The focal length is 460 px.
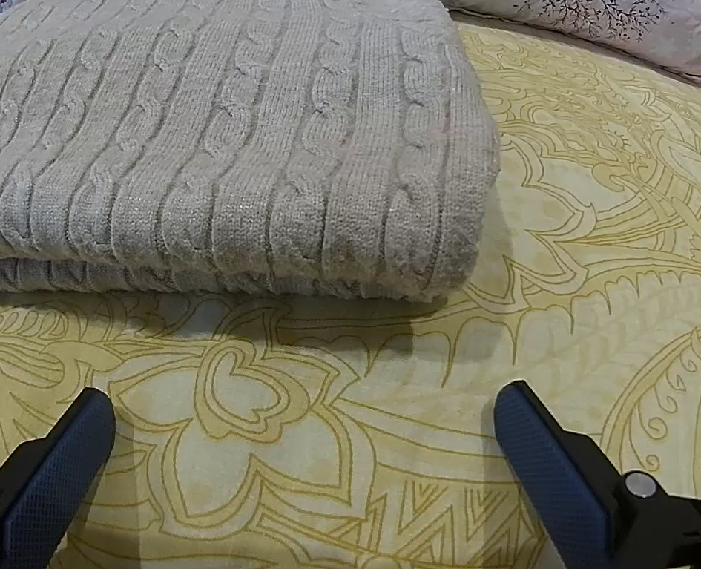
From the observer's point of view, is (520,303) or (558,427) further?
(520,303)

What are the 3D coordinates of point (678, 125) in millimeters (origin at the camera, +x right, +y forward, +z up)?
(211, 222, 95)

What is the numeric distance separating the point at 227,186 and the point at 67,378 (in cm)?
7.3

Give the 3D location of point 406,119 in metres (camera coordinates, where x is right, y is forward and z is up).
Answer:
(0.016, 0.118, 0.044)

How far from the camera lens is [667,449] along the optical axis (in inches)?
4.23

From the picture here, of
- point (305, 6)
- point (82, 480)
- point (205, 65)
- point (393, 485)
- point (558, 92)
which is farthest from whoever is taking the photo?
point (558, 92)

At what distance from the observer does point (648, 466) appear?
10.4 centimetres

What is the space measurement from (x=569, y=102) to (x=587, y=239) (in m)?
0.11

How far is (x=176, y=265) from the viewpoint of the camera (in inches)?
4.05

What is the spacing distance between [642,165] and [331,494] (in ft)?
0.68

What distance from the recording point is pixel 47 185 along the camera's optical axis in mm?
99

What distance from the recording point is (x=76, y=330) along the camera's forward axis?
0.393 feet

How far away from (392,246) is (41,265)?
0.336 feet

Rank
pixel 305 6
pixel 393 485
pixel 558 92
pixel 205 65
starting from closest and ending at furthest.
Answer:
pixel 393 485
pixel 205 65
pixel 305 6
pixel 558 92

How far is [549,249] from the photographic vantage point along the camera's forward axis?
15.2 cm

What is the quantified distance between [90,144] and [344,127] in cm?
7.4

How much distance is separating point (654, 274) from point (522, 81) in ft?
0.44

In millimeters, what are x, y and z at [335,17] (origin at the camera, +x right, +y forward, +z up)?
(-4, 153, 101)

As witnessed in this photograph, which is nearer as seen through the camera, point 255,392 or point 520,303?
point 255,392

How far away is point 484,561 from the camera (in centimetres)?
9.2

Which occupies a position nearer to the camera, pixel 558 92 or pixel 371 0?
pixel 371 0

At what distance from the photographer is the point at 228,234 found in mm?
98

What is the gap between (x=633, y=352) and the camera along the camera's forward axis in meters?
0.13
